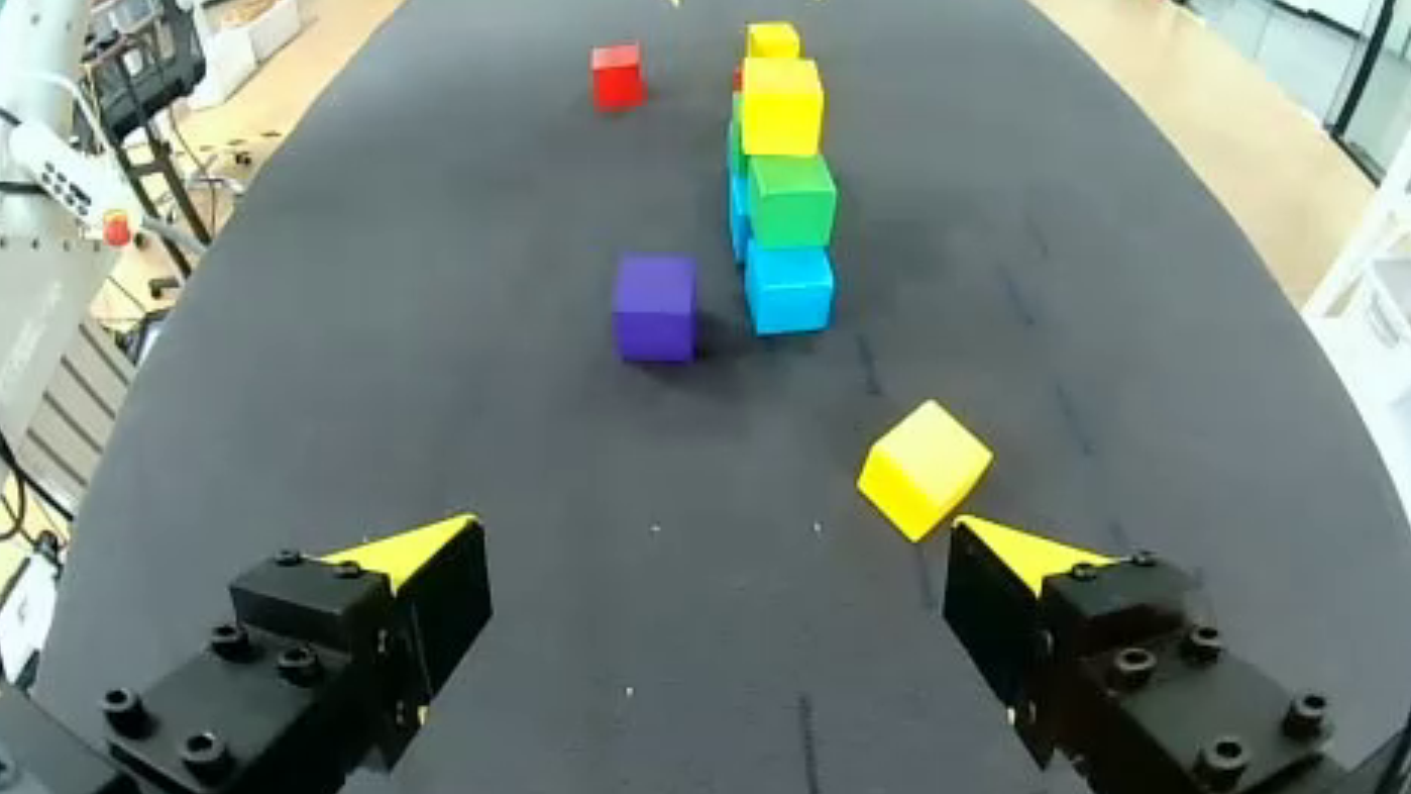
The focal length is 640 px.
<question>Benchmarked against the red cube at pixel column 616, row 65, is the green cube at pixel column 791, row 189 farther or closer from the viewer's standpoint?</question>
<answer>closer</answer>
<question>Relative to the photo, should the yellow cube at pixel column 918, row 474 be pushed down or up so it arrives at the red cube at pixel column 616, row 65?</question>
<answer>up</answer>
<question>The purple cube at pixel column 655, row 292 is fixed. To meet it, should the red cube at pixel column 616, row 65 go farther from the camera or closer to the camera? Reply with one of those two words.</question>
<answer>closer</answer>
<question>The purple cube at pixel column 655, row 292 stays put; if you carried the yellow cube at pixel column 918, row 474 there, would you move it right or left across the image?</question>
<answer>left</answer>
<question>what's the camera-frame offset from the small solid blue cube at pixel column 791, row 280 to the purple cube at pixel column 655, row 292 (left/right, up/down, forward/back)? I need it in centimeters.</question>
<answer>5.2 centimetres left, 0.5 centimetres down, 0.9 centimetres back</answer>
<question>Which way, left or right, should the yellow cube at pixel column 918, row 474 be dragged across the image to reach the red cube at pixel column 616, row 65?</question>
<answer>left</answer>
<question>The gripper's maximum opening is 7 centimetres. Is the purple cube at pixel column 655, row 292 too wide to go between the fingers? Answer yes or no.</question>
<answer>no</answer>
